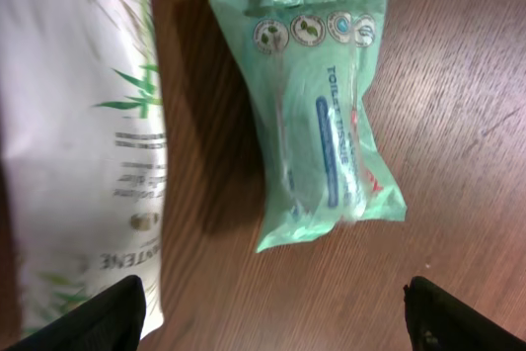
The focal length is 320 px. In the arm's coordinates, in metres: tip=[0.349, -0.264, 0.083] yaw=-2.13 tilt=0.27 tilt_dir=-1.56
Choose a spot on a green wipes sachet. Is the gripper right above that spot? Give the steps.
Green wipes sachet: at (305, 43)
Going straight down, the gripper lands at: (234, 196)
Gap right in the picture: about 0.024 m
Gap up in the picture: about 0.074 m
Picture right, in the arm's axes = (cos(yaw), sin(yaw)) = (cos(-2.13), sin(-2.13)) = (-0.531, -0.848)
Picture up, in the arm's axes = (-sin(yaw), cos(yaw)) = (0.848, -0.531)
Move = gap right * picture right + gap up * picture up = 0.024 * (-0.531, -0.848) + 0.074 * (0.848, -0.531) = (0.050, -0.060) m
Goal = tip + move = (0.349, -0.264) + (0.050, -0.060) = (0.399, -0.324) m
Distance to move = sqrt(0.050^2 + (-0.060)^2) = 0.078 m
Lined up (within 0.02 m)? 0.078 >= 0.02, so no
